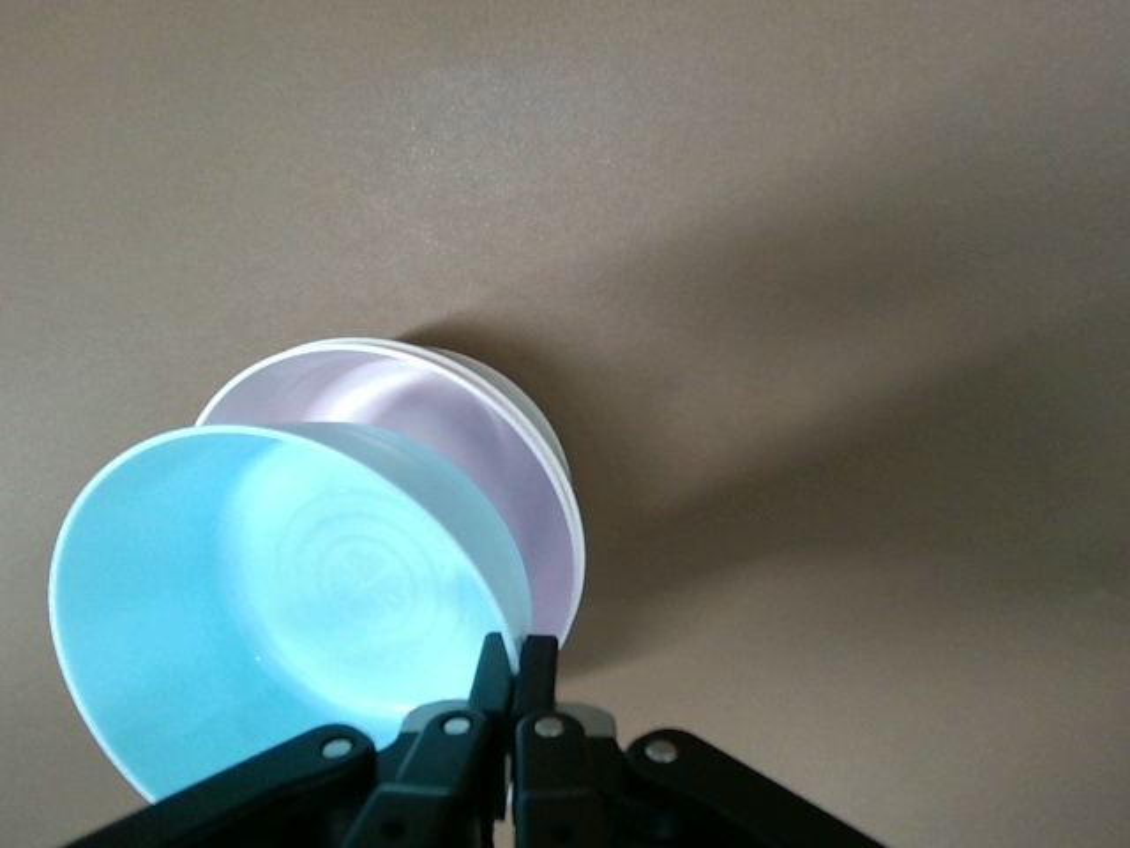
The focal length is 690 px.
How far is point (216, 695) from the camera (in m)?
0.180
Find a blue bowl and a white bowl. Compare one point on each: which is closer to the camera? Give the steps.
Blue bowl: pixel (281, 601), depth ≈ 19.2 cm
White bowl: pixel (511, 398), depth ≈ 21.8 cm
Comparison: 19.2 < 21.8
Closer to the camera: blue bowl
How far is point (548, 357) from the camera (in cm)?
21.7
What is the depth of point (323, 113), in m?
0.206
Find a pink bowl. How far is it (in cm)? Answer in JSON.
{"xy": [463, 428], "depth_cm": 22.3}
